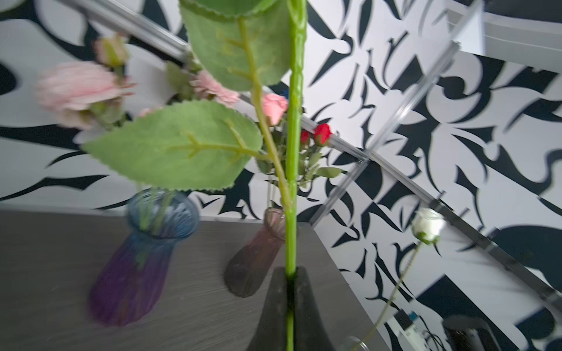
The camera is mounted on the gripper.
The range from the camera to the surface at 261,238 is 46.8 centimetres.
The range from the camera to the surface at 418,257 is 73.3 centimetres.
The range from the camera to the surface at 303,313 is 6.6 centimetres.
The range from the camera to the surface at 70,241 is 38.9 centimetres.
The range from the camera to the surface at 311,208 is 100.7 centimetres.
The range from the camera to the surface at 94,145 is 6.5 centimetres.
